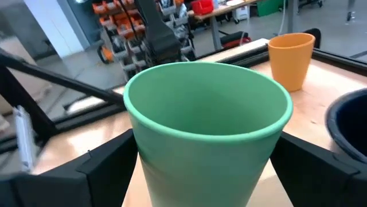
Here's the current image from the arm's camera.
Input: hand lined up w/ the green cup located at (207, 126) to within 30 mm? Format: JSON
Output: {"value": true}
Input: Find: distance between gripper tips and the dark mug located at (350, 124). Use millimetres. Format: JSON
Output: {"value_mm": 142}
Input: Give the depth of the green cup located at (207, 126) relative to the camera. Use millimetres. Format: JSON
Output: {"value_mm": 151}
